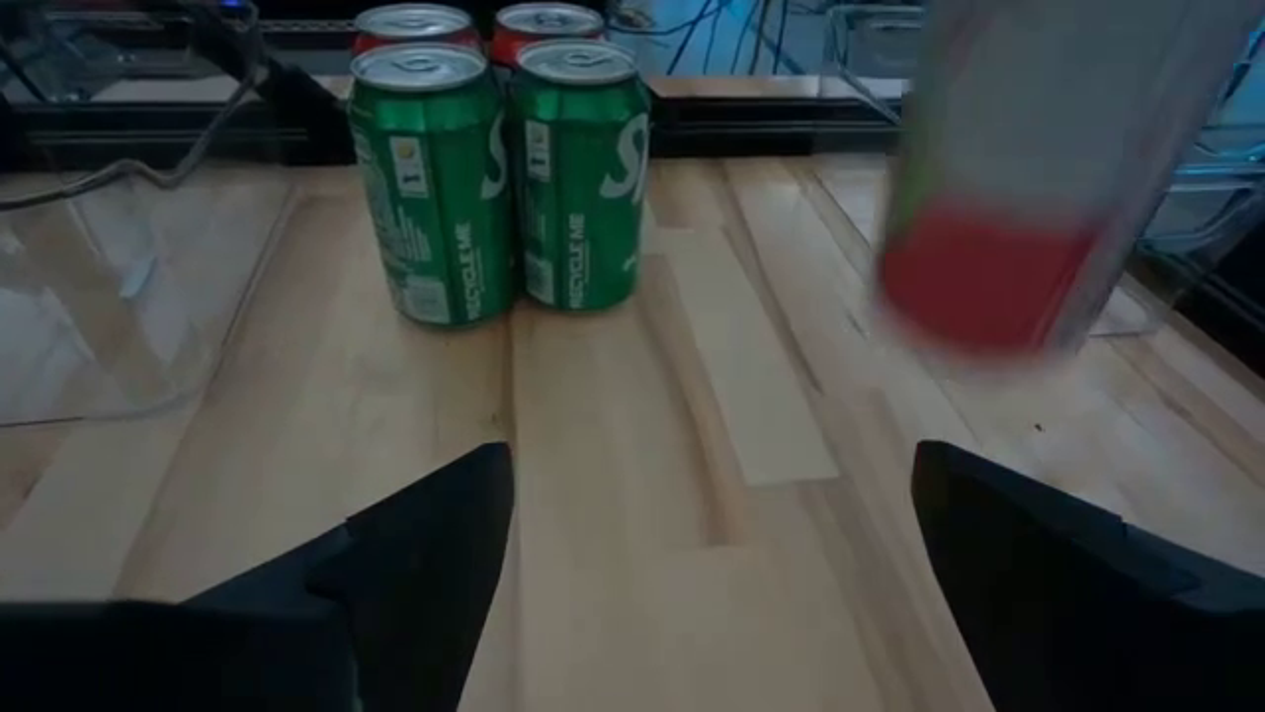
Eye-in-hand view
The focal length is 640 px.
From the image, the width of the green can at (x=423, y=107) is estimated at 0.059 m.
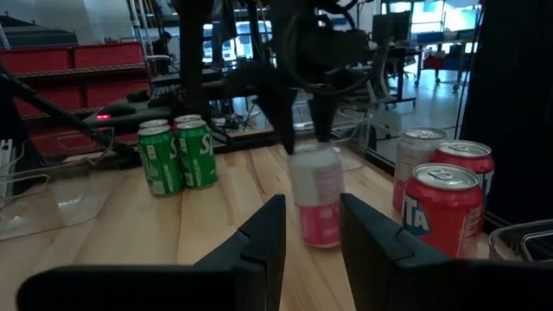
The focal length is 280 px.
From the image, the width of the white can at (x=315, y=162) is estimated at 0.058 m.
